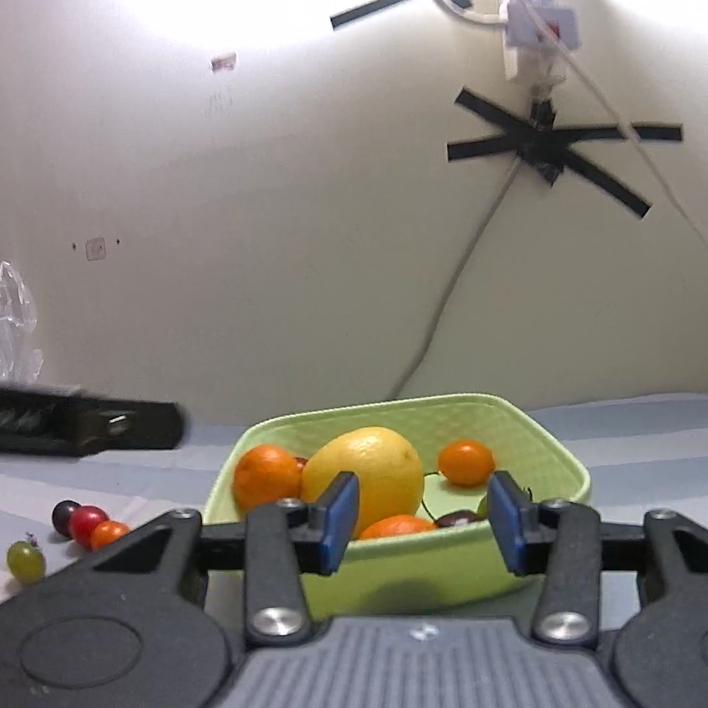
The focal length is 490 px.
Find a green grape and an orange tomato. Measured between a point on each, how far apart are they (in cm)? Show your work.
Green grape: at (25, 559), depth: about 19.7 cm
Orange tomato: at (466, 462), depth: about 29.5 cm
Gap across the image: about 26.4 cm
Depth gap = 29.5 - 19.7 = 9.8 cm
Total distance = sqrt(gap across the image^2 + depth gap^2) = sqrt(26.4^2 + 9.8^2) = 28.2 cm
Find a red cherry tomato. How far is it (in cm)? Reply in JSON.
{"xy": [86, 518], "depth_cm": 24.0}
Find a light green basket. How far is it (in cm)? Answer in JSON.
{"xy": [441, 568], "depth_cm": 17.7}
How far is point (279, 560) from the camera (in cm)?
7.3
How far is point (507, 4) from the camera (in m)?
0.303
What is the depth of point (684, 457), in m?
0.312
